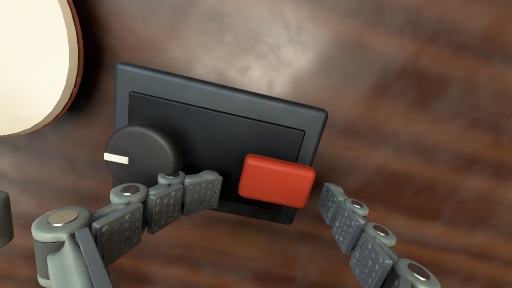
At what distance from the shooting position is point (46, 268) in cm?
6.3

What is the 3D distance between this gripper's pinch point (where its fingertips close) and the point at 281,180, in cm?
3.6

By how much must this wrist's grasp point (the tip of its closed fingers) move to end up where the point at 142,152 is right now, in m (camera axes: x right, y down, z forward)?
(-0.062, -0.026, -0.042)

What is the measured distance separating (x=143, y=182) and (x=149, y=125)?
0.034m

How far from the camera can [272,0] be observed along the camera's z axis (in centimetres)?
13.7

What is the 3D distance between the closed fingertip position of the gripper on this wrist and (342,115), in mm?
93

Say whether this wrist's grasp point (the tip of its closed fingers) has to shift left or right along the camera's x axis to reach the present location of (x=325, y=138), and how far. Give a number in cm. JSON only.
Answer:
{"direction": "right", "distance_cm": 6.1}

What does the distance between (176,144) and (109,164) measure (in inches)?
1.51

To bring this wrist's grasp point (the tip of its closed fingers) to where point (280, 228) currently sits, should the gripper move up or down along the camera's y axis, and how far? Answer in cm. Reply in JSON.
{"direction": "down", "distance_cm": 5.6}

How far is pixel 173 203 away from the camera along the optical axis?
10.0cm

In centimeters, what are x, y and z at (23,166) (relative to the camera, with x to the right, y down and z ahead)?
(-21.2, 2.1, 17.4)

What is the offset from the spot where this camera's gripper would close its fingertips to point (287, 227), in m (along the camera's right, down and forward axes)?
(0.033, 0.055, 0.048)

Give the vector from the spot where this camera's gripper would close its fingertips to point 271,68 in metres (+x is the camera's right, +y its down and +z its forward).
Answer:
(0.013, -0.091, 0.004)

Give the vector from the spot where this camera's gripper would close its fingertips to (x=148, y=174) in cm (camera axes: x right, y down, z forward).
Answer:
(-6.1, -1.3, -3.8)

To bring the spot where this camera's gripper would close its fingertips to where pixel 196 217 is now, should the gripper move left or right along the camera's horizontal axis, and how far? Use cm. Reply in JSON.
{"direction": "left", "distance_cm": 5.9}

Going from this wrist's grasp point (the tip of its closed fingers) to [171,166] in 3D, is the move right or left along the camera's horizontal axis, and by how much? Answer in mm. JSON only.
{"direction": "left", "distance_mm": 47}

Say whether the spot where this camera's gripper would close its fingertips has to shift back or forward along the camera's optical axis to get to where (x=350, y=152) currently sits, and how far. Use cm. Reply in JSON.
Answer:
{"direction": "forward", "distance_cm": 2.5}

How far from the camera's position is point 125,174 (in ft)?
0.356

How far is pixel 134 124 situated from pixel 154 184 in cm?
3.6

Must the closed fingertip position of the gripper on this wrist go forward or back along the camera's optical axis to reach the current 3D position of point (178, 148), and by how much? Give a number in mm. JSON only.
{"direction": "back", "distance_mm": 36}
